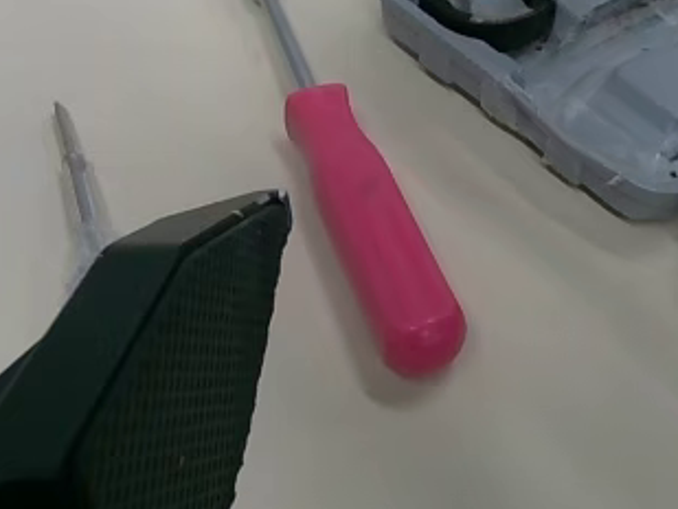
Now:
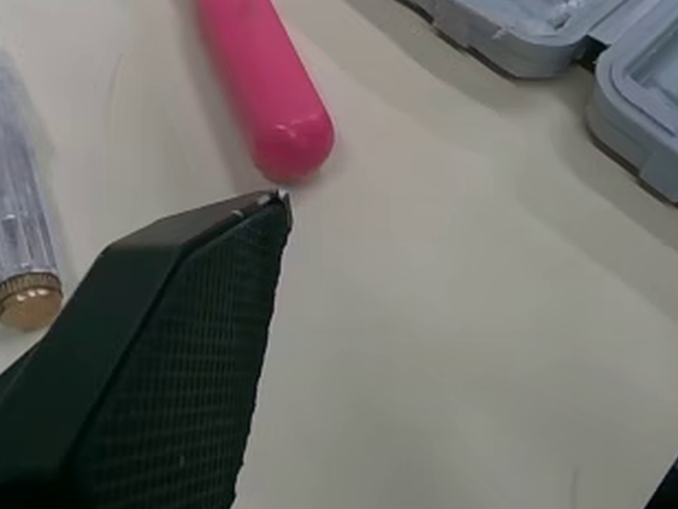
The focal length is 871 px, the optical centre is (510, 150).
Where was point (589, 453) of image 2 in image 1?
out of view
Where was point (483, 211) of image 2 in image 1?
[601, 377]
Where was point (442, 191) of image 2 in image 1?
[556, 354]
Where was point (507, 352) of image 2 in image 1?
out of view
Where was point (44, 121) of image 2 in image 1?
hidden
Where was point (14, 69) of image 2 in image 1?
hidden
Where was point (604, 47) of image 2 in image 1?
out of view
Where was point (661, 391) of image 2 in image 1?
out of view
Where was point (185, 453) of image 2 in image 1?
on the gripper
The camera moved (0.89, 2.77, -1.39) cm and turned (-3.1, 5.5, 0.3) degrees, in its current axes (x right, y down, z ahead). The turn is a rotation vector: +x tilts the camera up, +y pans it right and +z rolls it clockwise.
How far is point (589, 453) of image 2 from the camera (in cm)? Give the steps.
Match in image 1: out of view, so can't triangulate
Estimated depth ≈ 19.7 cm
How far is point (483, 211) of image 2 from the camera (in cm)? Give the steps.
Match in image 1: (601, 377)
Lens distortion: small
With the camera's turn undone = (601, 377) rotated by (3.1, -5.5, -0.3) degrees = (517, 326)
Parallax in y = 326 - 211 = 115 px
Pixels from centre = 326 - 150 = 176 px
Depth = (focal length · move down - pixels from centre · move ahead) / parallax = (871 · 2.77 - 176 · (-1.39)) / 115 = (2412.67 - (-244.64)) / 115 = 2657.31 / 115 = 23.1 cm
